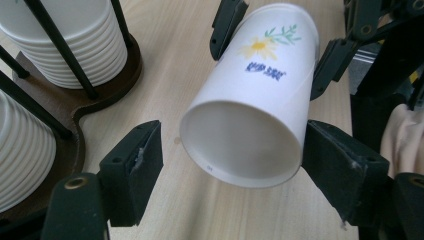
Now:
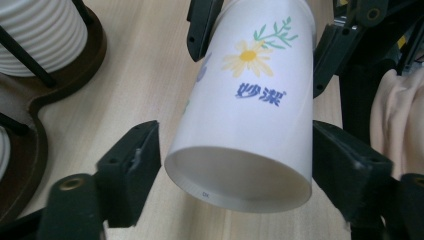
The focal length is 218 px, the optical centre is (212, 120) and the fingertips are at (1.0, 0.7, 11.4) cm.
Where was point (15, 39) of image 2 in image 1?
[75, 57]
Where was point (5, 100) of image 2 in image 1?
[54, 108]
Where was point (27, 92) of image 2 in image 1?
[73, 102]
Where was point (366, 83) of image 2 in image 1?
[377, 115]
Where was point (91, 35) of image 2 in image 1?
[130, 56]
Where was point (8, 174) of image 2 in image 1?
[51, 174]
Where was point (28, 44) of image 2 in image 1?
[83, 62]
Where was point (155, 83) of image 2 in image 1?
[182, 102]
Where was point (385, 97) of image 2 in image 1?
[395, 130]
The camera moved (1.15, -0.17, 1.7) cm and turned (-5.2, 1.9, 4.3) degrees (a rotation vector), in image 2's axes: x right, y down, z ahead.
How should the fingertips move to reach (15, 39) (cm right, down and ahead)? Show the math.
In image 1: (75, 57)
Lens distortion: small
Without the rotation = (75, 57) rotated by (5.2, -1.9, -4.3) degrees = (55, 45)
Parallax in x = 55 - 15 = 40 px
Pixels from centre = 55 - 212 = -157 px
Depth = (focal length * move right - pixels from centre * move ahead) / parallax = (218 * 1.15 - (-157) * 1.7) / 40 = (250.7 - (-266.9)) / 40 = 517.6 / 40 = 12.9 cm
Right of the camera = (x - centre x) * depth / focal length = (15 - 212) * 12.9 / 218 = -11.7 cm
Down from the camera = (y - centre y) * depth / focal length = (39 - 120) * 12.9 / 218 = -4.8 cm
From the fingertips = (right, down, depth) - fingertips = (-11.7, -4.8, 12.9) - (1.0, 0.7, 11.4) = (-12.7, -5.5, 1.5) cm
Between the fingers? no
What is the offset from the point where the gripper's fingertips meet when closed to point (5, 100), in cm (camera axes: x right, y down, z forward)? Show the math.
In image 1: (54, 108)
Lens distortion: small
Without the rotation = (54, 108) rotated by (5.2, -1.9, -4.3) degrees = (40, 100)
Parallax in x = 40 - 5 = 35 px
Pixels from centre = 40 - 212 = -172 px
Depth = (focal length * move right - pixels from centre * move ahead) / parallax = (218 * 1.15 - (-172) * 1.7) / 35 = (250.7 - (-292.4)) / 35 = 543.1 / 35 = 15.5 cm
Right of the camera: about -14.9 cm
Down from the camera: about -1.4 cm
From the fingertips = (right, down, depth) - fingertips = (-14.9, -1.4, 15.5) - (1.0, 0.7, 11.4) = (-15.9, -2.1, 4.1) cm
Between the fingers? no
